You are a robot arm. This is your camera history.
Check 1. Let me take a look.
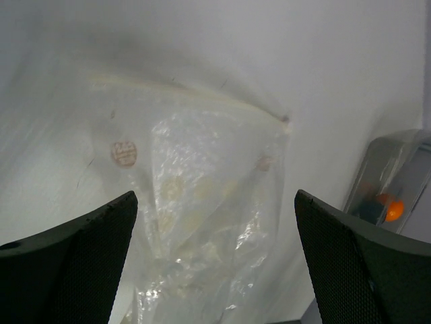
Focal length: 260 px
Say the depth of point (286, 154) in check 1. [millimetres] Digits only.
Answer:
368
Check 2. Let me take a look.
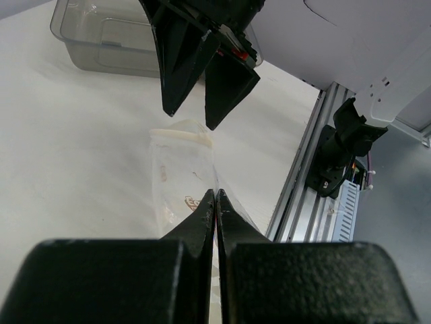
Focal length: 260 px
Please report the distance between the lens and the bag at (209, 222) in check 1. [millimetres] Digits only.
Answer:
326
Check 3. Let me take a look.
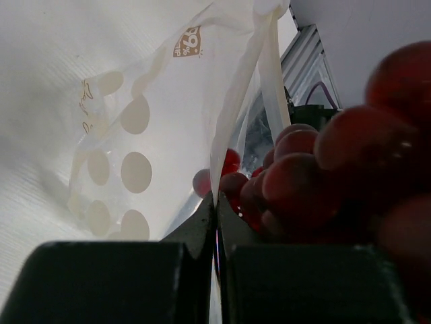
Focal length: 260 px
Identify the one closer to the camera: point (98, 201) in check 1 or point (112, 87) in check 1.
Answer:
point (112, 87) in check 1
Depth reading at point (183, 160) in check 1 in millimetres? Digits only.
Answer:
257
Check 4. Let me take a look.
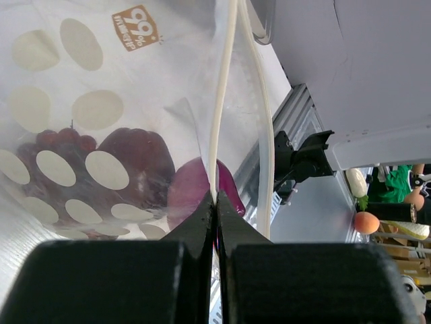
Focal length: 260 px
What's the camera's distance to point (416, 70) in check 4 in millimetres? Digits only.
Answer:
604
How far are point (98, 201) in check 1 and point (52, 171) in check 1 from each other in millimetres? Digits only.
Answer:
46
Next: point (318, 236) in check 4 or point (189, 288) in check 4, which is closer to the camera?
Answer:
point (189, 288) in check 4
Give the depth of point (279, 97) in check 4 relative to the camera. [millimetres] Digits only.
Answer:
665
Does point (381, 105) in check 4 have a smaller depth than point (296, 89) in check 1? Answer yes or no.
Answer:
No
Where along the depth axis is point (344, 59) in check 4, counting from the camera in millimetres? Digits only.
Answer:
664
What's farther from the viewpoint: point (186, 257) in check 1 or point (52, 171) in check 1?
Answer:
point (186, 257) in check 1
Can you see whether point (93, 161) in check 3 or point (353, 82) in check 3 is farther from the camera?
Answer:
point (353, 82) in check 3
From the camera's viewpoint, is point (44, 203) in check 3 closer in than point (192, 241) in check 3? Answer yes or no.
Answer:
No
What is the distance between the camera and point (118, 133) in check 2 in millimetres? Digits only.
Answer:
481
